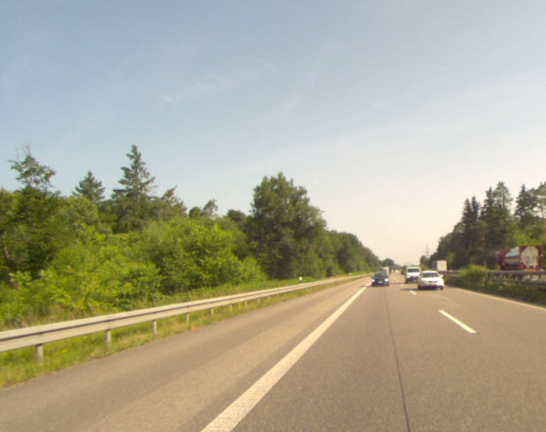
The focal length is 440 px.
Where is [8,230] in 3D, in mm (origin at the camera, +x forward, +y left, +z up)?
(56997, 27704, -2152)

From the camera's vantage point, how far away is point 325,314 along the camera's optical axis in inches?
682

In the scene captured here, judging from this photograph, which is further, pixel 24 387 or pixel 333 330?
pixel 333 330

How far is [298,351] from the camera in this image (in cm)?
937

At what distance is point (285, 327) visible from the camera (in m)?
13.6

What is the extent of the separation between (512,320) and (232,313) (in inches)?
413

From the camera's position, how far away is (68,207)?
66.9 meters

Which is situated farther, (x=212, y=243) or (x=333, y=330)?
(x=212, y=243)

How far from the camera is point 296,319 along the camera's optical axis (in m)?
15.7

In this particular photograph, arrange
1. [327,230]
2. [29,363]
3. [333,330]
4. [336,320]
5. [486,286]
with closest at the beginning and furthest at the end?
[29,363], [333,330], [336,320], [486,286], [327,230]

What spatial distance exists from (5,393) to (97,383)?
1.17 m

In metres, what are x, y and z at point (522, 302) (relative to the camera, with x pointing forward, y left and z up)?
(17.51, -11.12, -3.75)

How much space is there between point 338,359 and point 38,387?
193 inches

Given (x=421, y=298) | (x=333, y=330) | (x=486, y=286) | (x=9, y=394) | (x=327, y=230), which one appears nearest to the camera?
(x=9, y=394)

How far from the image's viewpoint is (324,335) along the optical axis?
37.4 ft

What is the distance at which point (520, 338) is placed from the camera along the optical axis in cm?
881

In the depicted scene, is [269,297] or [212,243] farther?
[212,243]

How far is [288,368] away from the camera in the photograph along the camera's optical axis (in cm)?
769

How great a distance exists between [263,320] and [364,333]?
18.6 feet

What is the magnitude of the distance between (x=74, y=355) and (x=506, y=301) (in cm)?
1683

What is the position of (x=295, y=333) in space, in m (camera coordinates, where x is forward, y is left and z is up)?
(12.18, -0.68, -3.27)

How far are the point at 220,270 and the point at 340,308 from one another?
1405 cm

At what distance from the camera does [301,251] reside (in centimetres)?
6602
